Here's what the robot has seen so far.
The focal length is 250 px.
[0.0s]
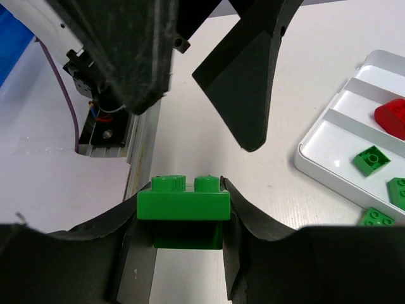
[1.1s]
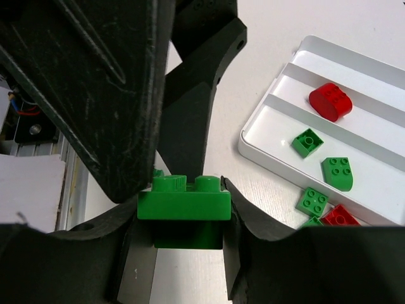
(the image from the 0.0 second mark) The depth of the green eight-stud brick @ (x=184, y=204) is 8.4 centimetres.
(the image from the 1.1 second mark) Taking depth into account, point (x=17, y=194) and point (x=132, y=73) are 41.9 centimetres apart.
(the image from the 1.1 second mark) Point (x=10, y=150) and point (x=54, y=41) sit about 44.4 centimetres from each other.
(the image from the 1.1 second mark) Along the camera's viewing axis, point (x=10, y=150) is 42.1 centimetres out.
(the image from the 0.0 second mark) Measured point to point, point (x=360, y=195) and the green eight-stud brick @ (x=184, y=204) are 33.3 centimetres apart.
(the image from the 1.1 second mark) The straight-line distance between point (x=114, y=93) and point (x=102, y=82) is 0.5 centimetres.
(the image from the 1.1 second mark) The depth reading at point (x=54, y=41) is 7.8 centimetres.
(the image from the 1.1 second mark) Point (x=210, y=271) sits 33.4 centimetres from the camera.
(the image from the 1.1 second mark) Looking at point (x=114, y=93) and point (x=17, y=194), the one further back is point (x=17, y=194).
